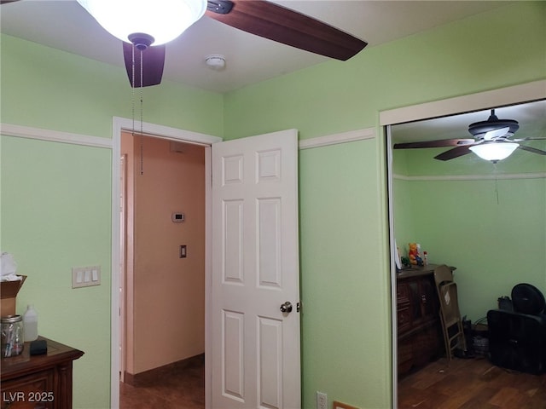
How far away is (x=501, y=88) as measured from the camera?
1.90 m

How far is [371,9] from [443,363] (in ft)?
5.81

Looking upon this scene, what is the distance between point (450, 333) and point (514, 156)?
0.93 meters

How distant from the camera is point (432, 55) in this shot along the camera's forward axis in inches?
83.0

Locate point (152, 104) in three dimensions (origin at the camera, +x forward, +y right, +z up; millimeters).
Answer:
(2711, -783, 651)

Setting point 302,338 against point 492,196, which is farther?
point 302,338

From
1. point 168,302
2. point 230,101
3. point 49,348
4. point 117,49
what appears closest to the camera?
point 49,348

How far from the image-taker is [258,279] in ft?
8.86

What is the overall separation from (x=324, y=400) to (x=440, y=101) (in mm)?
1813

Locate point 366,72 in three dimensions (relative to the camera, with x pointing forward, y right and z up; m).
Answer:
(2.37, 0.53, 0.75)

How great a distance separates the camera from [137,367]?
138 inches

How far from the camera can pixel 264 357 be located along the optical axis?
105 inches

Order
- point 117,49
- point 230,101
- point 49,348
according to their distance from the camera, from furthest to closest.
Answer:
point 230,101 → point 117,49 → point 49,348

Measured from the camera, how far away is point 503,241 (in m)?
1.97

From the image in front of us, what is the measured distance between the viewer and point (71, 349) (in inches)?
74.0

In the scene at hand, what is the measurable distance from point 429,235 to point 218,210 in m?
1.41

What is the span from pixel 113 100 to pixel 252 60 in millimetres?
885

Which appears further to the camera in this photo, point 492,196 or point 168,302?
point 168,302

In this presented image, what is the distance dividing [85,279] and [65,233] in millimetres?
282

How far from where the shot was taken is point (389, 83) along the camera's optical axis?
2277mm

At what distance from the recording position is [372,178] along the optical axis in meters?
2.32

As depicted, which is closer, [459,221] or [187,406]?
[459,221]

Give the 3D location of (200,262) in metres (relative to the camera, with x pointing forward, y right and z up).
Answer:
(4.08, -0.70, -0.56)
